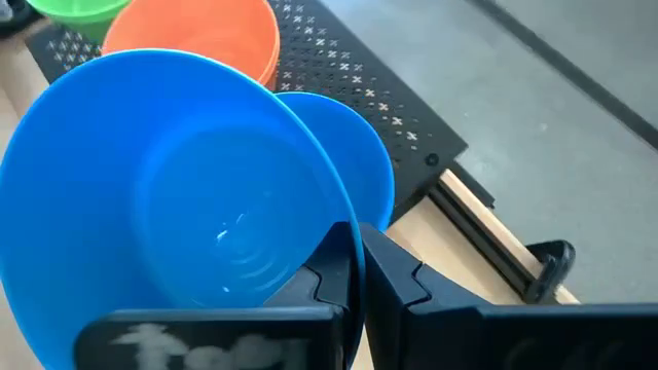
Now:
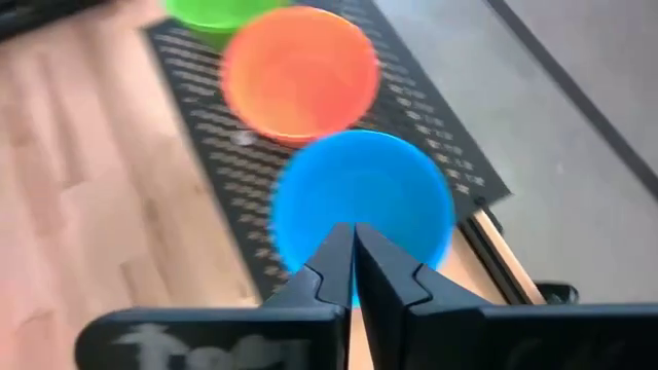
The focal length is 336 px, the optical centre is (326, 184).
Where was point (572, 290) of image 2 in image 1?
[567, 246]
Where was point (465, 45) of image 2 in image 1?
[424, 26]
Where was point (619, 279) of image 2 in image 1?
[623, 229]
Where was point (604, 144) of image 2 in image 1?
[580, 98]
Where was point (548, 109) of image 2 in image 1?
[519, 73]
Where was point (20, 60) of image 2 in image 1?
out of view
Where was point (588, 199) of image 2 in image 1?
[576, 156]
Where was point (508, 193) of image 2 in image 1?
[464, 147]
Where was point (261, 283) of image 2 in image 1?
hidden
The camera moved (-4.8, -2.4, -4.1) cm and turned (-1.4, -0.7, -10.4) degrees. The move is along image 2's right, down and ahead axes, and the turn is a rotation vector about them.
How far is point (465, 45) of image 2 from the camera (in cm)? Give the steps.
Same point in image 1: (424, 26)
Lens distortion: small
Without the rotation = (424, 26) rotated by (1.4, 0.7, 10.4) degrees = (458, 36)
Shift in y = 36 - 45 = -9 px, too small to triangulate
Estimated depth ≈ 154.4 cm
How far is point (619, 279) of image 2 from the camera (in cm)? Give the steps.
Same point in image 1: (623, 229)
Lens distortion: small
Without the rotation = (623, 229) rotated by (1.4, 0.7, 10.4) degrees = (616, 275)
Shift in y = 275 - 279 = -4 px, too small to triangulate
Estimated depth ≈ 124.3 cm
